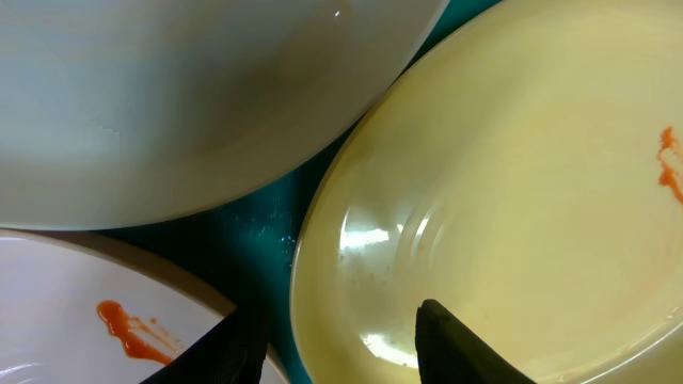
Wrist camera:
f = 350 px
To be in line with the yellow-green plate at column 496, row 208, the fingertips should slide 5.3 cm right.
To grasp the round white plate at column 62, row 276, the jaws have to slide left.
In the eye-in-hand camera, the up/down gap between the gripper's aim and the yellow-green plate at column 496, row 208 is 1.6 cm up.
